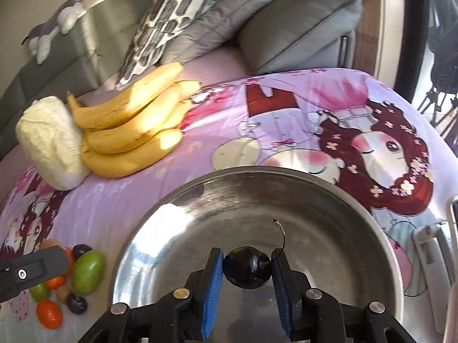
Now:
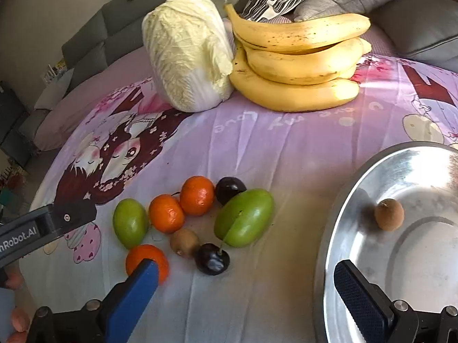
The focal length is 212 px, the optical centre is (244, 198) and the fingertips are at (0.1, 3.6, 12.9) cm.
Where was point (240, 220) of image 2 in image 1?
[79, 275]
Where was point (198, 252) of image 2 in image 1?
[67, 300]
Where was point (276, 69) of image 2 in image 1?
[104, 146]
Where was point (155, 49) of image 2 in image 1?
[26, 151]
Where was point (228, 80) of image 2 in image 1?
[81, 162]
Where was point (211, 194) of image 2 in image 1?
[70, 259]
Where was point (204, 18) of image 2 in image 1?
[49, 121]
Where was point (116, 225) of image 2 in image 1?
[30, 289]
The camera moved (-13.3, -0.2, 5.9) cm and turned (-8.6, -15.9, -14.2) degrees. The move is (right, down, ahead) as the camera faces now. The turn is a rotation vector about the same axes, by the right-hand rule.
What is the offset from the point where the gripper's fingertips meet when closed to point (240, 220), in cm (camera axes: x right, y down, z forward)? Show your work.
Match in image 1: (79, 275)
Lens distortion: too large to triangulate
Depth ≈ 15.6 cm
Right of the camera = (x - centre x) * depth / focal length = (240 - 244) * 15.6 / 212 = -0.3 cm
Down from the camera = (y - centre y) * depth / focal length = (220 - 198) * 15.6 / 212 = 1.6 cm
From the fingertips = (right, down, depth) - fingertips = (-0.3, 1.6, 15.6) - (0.1, 3.6, 12.9) = (-0.4, -2.0, 2.7) cm
Between the fingers? no
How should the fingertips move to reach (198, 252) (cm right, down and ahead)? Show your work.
Match in image 1: (67, 300)
Lens distortion: too large to triangulate
Depth ≈ 16.1 cm
Right of the camera ≈ -3.7 cm
Down from the camera ≈ 4.3 cm
From the fingertips = (right, down, depth) - fingertips = (-3.7, 4.3, 16.1) - (0.1, 3.6, 12.9) = (-3.8, 0.7, 3.2) cm
Between the fingers? no
